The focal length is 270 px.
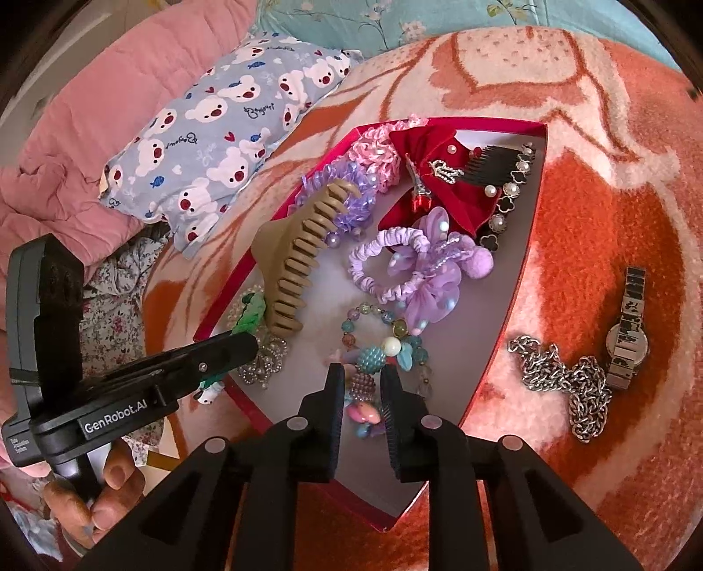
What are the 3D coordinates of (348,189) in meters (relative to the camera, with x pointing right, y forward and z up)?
(-0.006, 0.183, 0.080)

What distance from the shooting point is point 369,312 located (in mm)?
167

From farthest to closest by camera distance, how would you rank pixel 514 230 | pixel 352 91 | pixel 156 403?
pixel 352 91
pixel 514 230
pixel 156 403

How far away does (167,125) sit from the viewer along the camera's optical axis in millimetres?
305

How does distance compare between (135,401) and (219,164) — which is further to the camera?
(219,164)

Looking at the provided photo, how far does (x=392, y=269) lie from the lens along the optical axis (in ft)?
0.518

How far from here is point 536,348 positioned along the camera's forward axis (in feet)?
0.392

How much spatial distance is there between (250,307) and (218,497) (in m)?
0.151

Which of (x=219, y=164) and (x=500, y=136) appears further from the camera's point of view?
(x=219, y=164)

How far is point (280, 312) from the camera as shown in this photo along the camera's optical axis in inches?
7.04

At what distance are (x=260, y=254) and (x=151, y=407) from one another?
0.146 metres

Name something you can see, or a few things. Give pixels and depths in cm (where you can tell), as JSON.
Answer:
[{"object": "colourful beaded bracelet", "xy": [378, 347]}, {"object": "wristwatch", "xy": [628, 338]}, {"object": "shallow red box", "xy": [469, 322], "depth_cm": 12.7}, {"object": "silver chain", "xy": [567, 382]}, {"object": "red bow", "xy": [440, 193], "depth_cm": 15.2}, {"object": "bear-print pillow", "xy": [220, 128], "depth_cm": 34.1}]

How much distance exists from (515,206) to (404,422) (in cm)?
13.6

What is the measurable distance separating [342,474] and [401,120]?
0.971 ft

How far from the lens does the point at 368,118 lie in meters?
0.329

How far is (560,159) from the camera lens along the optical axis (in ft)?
0.518

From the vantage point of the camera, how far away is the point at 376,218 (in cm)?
20.4

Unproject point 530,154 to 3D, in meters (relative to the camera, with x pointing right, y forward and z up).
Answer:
(0.126, 0.144, 0.106)
